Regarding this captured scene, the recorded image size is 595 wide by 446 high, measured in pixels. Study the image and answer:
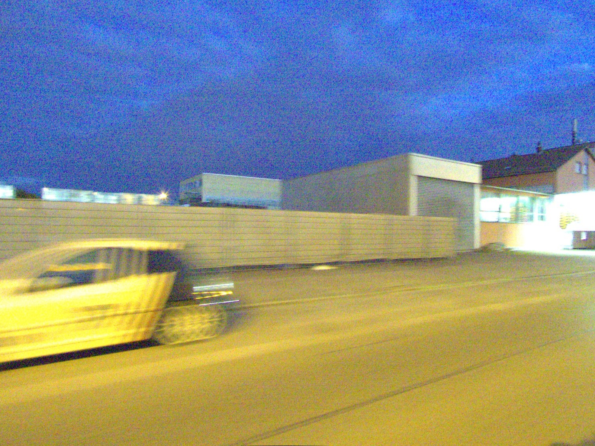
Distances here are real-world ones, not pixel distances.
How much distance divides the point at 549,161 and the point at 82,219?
46.9 meters

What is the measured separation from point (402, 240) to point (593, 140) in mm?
51536

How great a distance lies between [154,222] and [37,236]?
2.88 m

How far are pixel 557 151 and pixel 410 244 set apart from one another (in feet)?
129

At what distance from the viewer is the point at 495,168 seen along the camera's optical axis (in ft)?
156

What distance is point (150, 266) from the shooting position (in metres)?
4.74

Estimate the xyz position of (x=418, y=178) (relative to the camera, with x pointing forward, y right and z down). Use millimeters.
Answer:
(21632, 7067, -2520)

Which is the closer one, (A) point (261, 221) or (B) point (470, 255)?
(A) point (261, 221)

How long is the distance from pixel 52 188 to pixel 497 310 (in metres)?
51.2

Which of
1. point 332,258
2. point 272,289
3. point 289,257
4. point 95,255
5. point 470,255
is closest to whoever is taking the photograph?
point 95,255

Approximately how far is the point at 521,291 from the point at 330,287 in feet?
16.7

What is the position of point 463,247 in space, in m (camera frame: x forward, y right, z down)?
(24.05, 10.73, 1.54)

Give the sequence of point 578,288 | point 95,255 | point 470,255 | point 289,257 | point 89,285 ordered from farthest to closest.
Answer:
point 470,255 > point 289,257 > point 578,288 > point 95,255 > point 89,285

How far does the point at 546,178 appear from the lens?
40241mm

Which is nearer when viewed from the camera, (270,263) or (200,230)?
(200,230)

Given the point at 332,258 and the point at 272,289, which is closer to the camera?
the point at 272,289

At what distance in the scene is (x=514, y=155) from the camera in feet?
169

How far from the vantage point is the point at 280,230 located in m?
13.1

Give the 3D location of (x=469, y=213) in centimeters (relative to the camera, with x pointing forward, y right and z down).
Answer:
(2452, 1134, -59)

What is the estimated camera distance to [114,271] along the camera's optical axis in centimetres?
450

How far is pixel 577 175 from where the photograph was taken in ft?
140

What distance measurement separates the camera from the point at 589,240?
113 ft

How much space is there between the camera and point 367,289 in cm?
963
